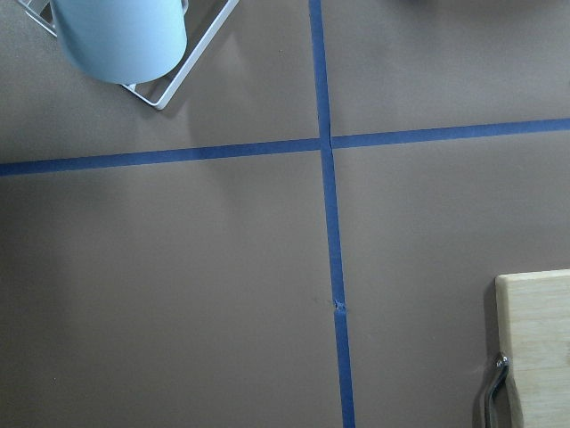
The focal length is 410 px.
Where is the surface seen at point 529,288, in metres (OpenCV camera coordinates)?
(0.192, 0.057, 0.326)

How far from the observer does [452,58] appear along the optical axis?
34.1 cm

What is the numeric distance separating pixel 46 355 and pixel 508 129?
42.3 centimetres

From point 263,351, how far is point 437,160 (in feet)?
0.700

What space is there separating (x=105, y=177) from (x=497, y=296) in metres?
0.335

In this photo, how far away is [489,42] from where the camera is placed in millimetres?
341

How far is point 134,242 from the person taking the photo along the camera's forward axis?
0.341 metres

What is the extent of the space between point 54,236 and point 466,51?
37.2 cm

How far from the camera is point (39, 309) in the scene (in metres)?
0.340

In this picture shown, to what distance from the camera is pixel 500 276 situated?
33.5 cm

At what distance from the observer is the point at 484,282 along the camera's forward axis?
1.118 feet

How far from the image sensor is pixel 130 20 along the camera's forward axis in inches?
8.79

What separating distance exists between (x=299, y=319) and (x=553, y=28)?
32.0 centimetres

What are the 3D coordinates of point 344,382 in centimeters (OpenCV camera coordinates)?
(4.8, 13.6, 34.1)

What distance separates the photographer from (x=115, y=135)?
13.41 inches

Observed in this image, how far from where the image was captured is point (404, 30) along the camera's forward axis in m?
0.341

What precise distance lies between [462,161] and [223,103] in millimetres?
203

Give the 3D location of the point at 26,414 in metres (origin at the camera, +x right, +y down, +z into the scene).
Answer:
(-0.214, 0.163, 0.340)
